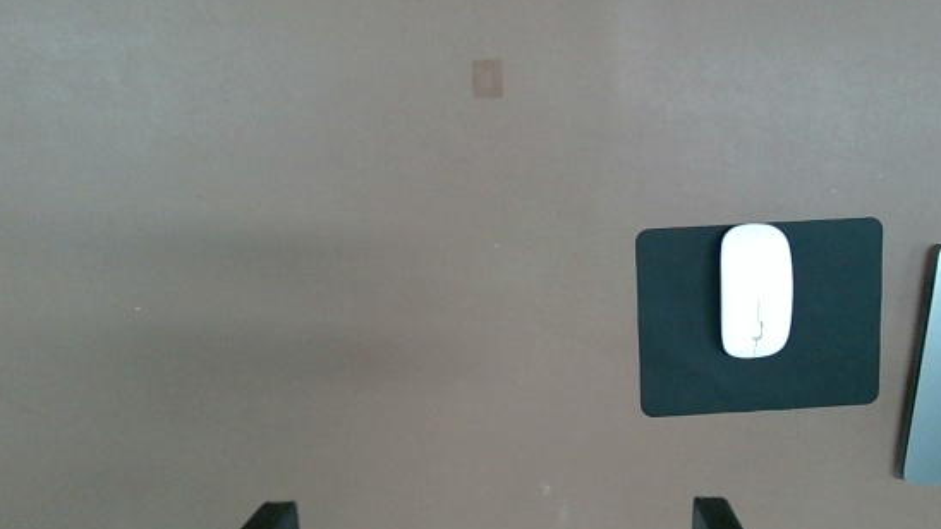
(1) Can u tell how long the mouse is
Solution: Approximately 4.4 inches.
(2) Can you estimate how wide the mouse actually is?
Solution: Approximately 2.4 inches.
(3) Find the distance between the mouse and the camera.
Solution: Approximately 21.3 inches.
